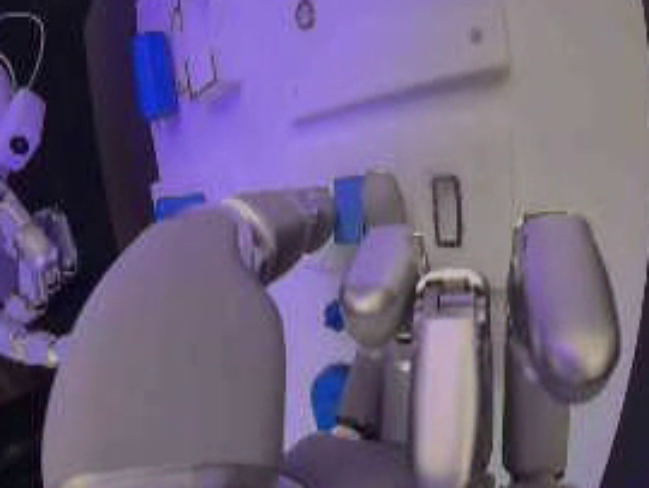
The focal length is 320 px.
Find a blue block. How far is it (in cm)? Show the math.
Position in the image: (155, 80)
Opposite edges: (149, 32), (159, 115)
Size in the image = sqrt((159 - 149)^2 + (115 - 32)^2) = 84 px
Physical size ≈ 6.3 cm
Distance from the camera = focal length * physical size / size in the image = 320 * 6.3 / 84 = 24.0 cm
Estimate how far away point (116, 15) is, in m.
0.37
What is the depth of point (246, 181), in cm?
21.7
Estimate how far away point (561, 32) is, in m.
0.08
